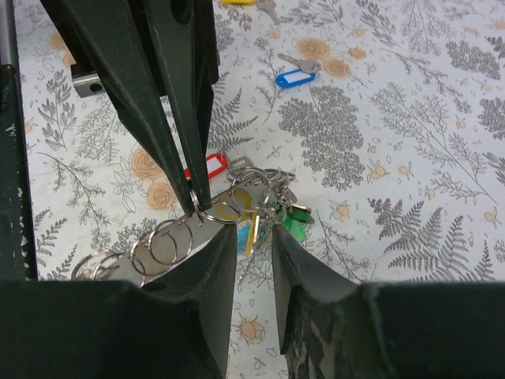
**If someone meant to list the red-tagged key at <216, 161> and the blue tag at <293, 78> from left to right but mistakenly went right to left, which would they name first, the red-tagged key at <216, 161> or the blue tag at <293, 78>? Format: JSON**
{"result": "the blue tag"}

**Working right-to-left across the frame, which of the red-tagged key at <216, 161> and the blue tag at <293, 78> gets handled last, the red-tagged key at <216, 161> or the blue tag at <293, 78>? Format: JSON**
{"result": "the red-tagged key"}

**Discarding the one that sits lower in the picture, which of the red-tagged key at <216, 161> or the blue tag at <293, 78> is kept? Format: JSON**
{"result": "the blue tag"}

**With a gradient filter shading the lower part of the frame, which of the blue tag at <293, 78> or the red-tagged key at <216, 161> receives heavier shading? Format: JSON**
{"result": "the red-tagged key"}

